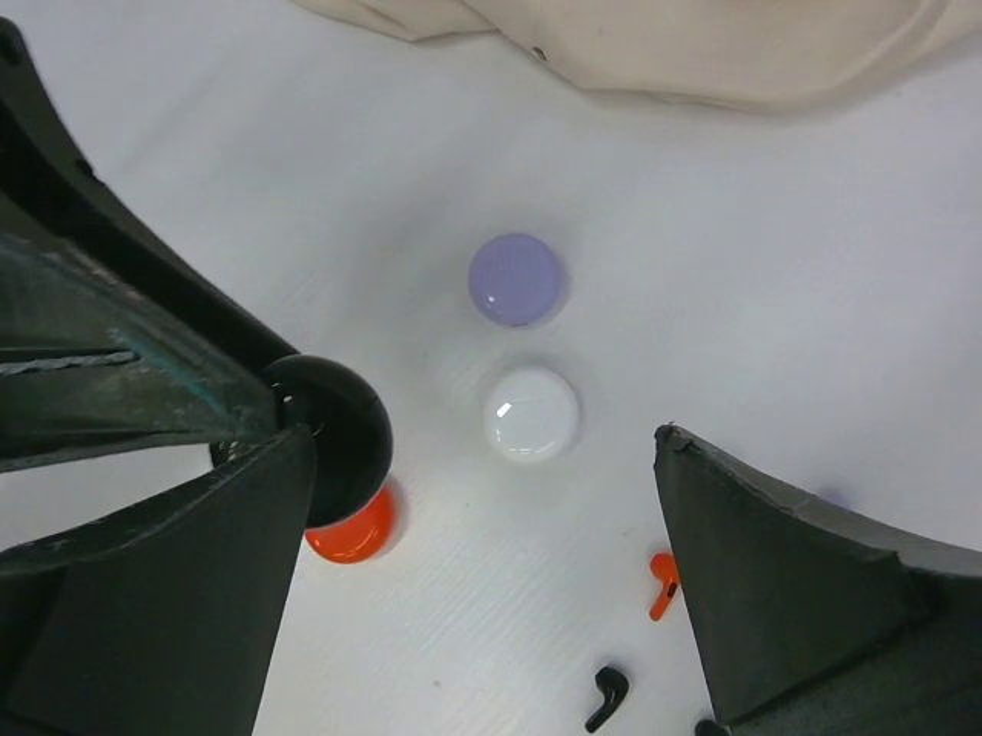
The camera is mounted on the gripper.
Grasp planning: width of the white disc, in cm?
4.7
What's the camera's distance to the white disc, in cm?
29.9
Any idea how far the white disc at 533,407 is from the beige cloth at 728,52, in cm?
20.6
